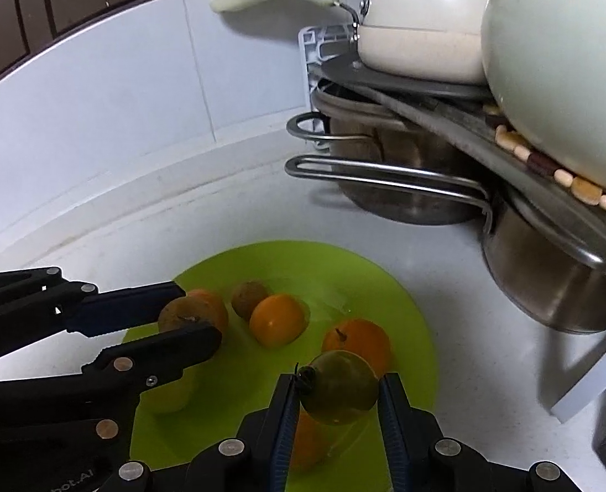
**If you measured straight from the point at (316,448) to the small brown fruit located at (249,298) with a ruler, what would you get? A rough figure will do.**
Around 4in.

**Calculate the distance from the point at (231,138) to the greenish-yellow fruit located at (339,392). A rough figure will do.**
Around 15in.

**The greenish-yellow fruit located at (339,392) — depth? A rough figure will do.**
Around 4in.

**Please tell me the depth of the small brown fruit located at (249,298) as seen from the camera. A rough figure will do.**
Around 9in.

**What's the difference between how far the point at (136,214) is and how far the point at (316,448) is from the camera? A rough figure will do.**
Around 10in.

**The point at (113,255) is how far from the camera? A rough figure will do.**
Around 14in.

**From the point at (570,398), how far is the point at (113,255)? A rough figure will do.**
Around 17in.

